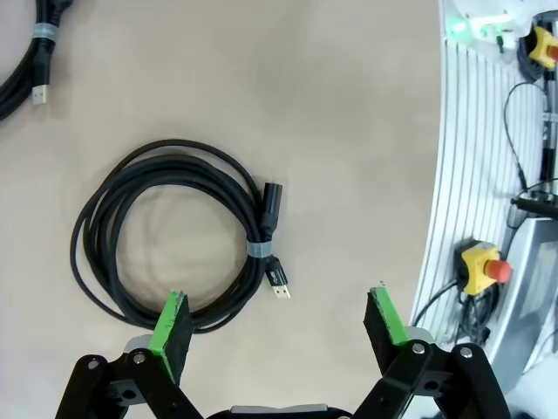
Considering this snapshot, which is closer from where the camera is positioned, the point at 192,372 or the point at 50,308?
the point at 50,308

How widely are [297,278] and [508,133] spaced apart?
57.7cm

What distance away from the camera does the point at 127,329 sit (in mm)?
220

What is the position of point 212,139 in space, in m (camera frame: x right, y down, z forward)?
(-0.046, -0.052, 0.210)

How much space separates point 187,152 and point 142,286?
104mm

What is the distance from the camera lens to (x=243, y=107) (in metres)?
0.212

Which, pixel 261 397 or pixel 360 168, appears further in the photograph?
pixel 261 397

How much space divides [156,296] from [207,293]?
40 mm

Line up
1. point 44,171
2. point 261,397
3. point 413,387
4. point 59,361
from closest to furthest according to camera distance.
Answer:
point 413,387, point 44,171, point 59,361, point 261,397

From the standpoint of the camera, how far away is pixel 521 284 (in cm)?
55.8

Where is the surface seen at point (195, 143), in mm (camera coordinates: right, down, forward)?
(-55, -47, 202)

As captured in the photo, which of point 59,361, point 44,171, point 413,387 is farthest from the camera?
point 59,361

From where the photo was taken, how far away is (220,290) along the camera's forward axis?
0.237 metres

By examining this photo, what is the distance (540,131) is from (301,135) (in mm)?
737

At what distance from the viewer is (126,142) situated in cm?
19.2

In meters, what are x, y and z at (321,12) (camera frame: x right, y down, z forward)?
(0.033, -0.158, 0.211)

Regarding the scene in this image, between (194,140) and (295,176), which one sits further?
(295,176)

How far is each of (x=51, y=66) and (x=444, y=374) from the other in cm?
27.4

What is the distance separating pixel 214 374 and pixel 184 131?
0.206 metres

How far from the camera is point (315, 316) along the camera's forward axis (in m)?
0.272

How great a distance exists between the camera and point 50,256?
18.8cm

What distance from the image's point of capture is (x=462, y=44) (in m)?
0.423

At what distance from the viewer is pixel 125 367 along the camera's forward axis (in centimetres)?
9.0
